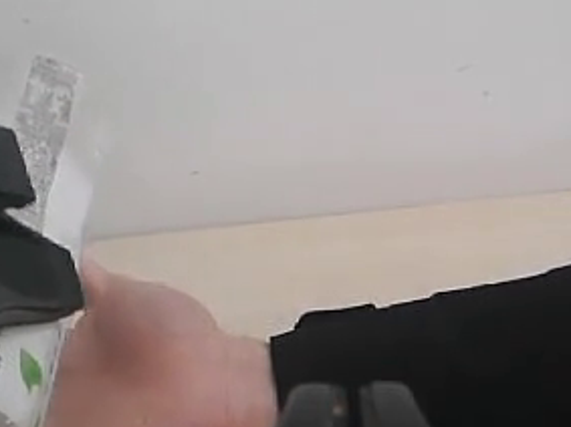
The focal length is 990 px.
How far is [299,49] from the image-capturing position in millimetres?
655

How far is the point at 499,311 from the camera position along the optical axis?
333mm

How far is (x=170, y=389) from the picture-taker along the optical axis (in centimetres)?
32.6

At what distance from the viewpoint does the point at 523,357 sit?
0.320 meters

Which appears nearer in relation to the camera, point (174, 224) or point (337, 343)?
point (337, 343)

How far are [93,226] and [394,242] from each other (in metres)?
0.219

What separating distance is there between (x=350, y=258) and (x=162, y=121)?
16.0 centimetres

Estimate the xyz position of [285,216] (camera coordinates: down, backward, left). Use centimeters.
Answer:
(0.2, -71.4, 0.0)

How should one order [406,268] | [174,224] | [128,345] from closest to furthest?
[128,345] → [406,268] → [174,224]

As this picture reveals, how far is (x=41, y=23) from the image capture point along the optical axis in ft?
2.155

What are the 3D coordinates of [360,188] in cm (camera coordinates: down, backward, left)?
(-1.8, -70.1, -5.3)

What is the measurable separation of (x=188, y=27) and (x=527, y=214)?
0.857ft

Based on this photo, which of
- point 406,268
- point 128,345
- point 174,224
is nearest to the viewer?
point 128,345

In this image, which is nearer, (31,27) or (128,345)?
(128,345)

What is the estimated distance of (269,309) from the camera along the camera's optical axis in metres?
0.605

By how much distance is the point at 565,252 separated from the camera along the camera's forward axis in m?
0.619

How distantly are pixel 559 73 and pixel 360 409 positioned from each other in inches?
23.00

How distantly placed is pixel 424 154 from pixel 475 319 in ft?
1.191

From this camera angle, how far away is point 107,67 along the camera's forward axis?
0.668 m

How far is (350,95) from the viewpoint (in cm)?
66.8

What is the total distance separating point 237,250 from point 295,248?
0.042 metres

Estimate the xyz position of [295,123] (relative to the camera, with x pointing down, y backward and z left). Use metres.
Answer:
(-0.062, -0.680, -0.007)
